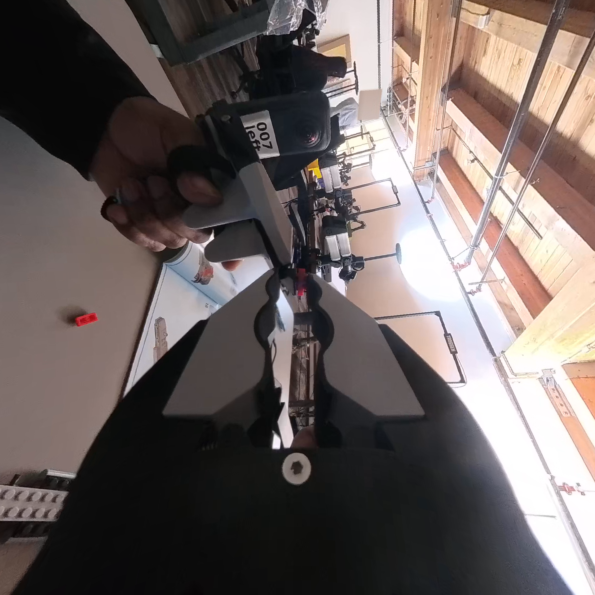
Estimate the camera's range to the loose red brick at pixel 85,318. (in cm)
Roughly 21.8 cm
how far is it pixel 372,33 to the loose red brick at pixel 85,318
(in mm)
Roughly 7093 mm
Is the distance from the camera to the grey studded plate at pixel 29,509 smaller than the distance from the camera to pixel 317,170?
Yes
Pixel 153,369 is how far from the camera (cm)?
Roughly 7.5 cm
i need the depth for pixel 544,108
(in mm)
Roughly 2917 mm
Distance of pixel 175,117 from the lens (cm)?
Roughly 16.4 cm
